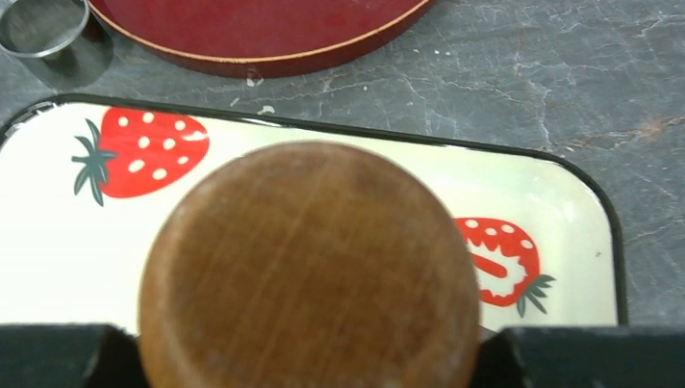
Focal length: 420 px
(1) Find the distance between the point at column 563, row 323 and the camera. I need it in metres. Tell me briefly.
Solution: The camera is 0.206 m from the point at column 563, row 323.
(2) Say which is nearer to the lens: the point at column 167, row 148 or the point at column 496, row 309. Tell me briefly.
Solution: Pretty sure it's the point at column 496, row 309.
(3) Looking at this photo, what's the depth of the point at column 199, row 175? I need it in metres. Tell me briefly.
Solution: 0.241 m from the camera.
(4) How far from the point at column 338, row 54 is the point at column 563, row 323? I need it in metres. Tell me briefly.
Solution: Estimated: 0.193 m.
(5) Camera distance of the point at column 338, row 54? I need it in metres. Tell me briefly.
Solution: Depth: 0.257 m.
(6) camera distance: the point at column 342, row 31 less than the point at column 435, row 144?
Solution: no
